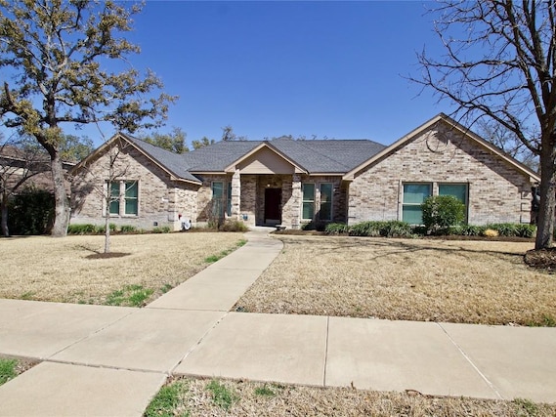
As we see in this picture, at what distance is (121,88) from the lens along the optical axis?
17.6 meters

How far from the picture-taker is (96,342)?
12.6 feet

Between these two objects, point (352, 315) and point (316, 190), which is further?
point (316, 190)

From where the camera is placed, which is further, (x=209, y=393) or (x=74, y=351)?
(x=74, y=351)

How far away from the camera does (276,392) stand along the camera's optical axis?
2815 mm

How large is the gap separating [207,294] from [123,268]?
3.14 meters

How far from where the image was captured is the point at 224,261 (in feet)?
28.7

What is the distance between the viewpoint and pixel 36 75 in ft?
53.5

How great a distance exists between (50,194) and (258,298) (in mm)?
19019

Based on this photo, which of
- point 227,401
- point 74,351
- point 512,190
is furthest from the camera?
point 512,190

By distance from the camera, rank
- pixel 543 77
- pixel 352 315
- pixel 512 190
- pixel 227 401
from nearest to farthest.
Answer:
pixel 227 401
pixel 352 315
pixel 543 77
pixel 512 190

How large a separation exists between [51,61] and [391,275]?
19104 millimetres

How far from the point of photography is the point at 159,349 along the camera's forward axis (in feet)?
12.0

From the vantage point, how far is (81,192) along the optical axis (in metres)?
18.9

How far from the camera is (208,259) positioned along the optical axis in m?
8.80

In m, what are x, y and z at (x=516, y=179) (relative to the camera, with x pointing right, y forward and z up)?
(11.47, 14.74, 1.40)

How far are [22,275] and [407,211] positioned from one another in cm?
1500

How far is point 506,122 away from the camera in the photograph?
33.9 ft

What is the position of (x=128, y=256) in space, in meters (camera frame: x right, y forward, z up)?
(-4.35, 9.42, -1.40)

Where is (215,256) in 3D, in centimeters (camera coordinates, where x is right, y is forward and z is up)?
(-181, 929, -140)

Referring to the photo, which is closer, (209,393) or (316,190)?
(209,393)

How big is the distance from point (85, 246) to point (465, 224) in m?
16.5

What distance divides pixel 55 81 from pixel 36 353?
17.3 meters
